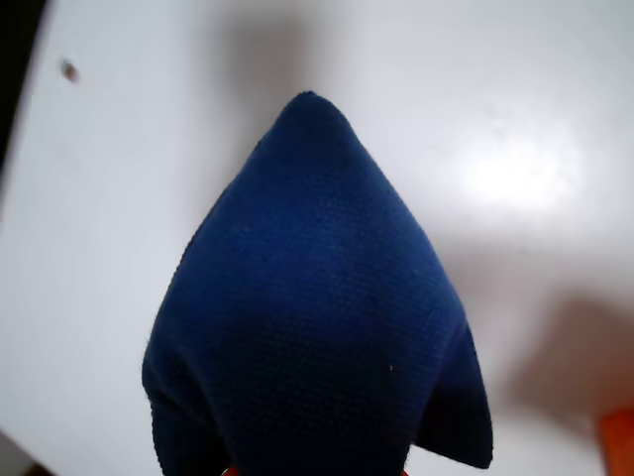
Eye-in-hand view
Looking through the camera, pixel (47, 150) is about 19.3 centimetres away.
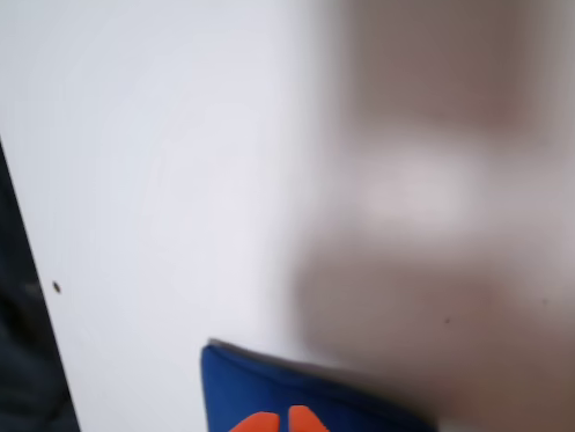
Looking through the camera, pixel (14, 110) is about 19.1 centimetres away.
